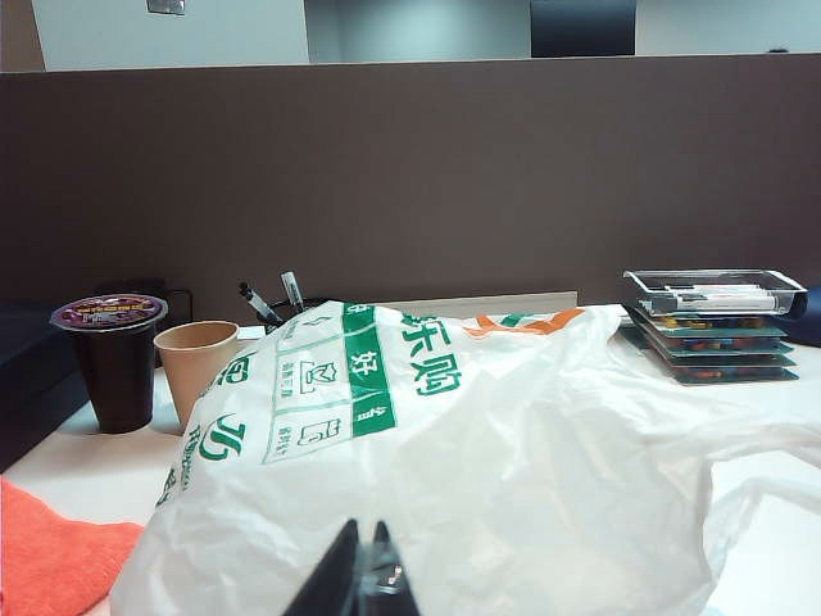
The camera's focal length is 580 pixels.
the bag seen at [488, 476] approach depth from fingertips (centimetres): 13.8
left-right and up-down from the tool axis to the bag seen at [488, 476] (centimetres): 3.9 to the right; 12.3 down
